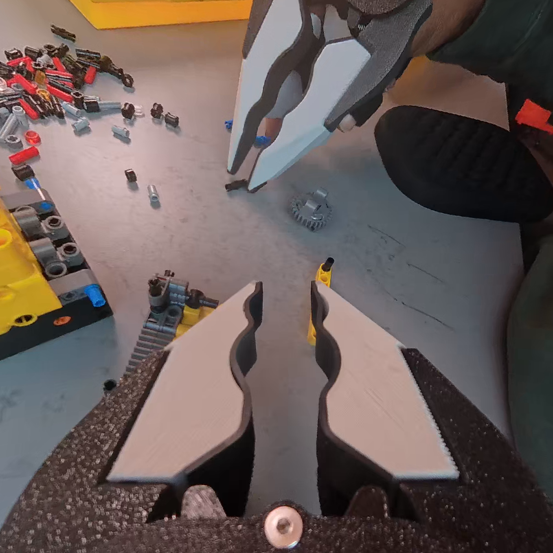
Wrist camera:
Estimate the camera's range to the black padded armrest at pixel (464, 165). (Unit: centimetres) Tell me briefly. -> I'd estimate 29.8 centimetres.
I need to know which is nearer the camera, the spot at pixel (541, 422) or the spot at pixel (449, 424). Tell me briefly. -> The closer one is the spot at pixel (449, 424).
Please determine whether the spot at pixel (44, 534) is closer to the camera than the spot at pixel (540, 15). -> yes
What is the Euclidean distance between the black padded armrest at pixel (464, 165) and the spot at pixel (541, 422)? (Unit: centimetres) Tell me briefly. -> About 22.1 centimetres.
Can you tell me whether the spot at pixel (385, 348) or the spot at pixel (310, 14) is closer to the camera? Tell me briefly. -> Should be the spot at pixel (385, 348).
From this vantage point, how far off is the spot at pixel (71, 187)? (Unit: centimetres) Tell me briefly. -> 20.9 centimetres or so.
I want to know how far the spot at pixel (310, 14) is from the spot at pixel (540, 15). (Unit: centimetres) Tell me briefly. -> I get 15.6 centimetres.
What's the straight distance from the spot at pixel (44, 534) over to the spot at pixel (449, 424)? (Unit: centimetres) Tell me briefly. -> My estimate is 8.0 centimetres.
